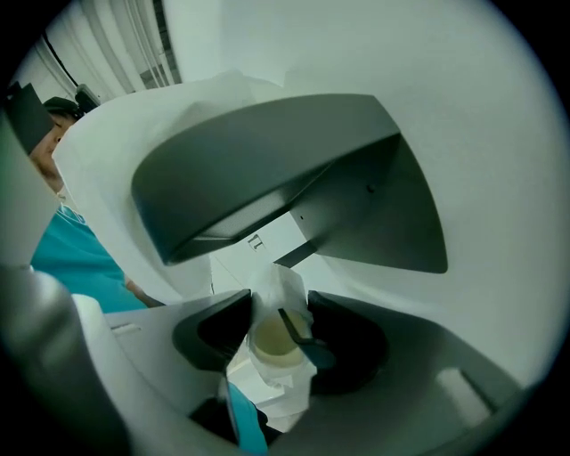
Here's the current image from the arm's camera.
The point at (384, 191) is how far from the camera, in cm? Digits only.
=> 6.1
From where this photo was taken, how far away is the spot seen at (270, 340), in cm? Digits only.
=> 5.3
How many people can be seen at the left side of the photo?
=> One
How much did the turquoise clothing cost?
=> Can't tell from the photo
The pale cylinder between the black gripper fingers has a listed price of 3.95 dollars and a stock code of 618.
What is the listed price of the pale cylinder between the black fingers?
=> Its listed price is 3.95 dollars.
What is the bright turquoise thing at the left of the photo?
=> A person's clothing
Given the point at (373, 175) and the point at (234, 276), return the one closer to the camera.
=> point at (373, 175)
